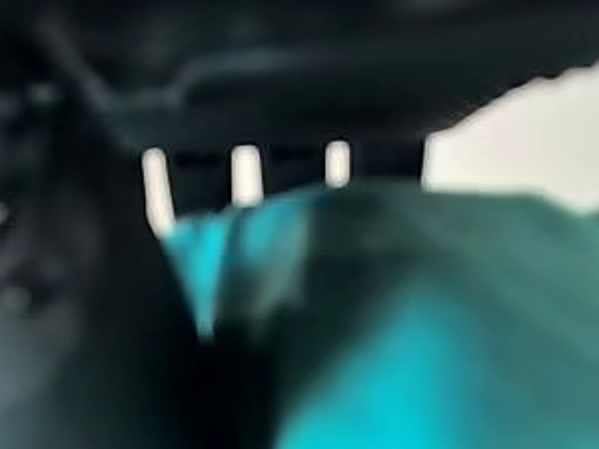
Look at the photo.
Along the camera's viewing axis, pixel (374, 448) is 6.6 centimeters out.
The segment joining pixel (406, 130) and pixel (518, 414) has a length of 3.4 centimeters.
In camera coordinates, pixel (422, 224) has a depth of 8.4 centimeters.
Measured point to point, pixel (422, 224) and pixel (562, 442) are 3.2 centimeters apart.
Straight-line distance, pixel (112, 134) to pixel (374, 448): 4.3 centimeters.
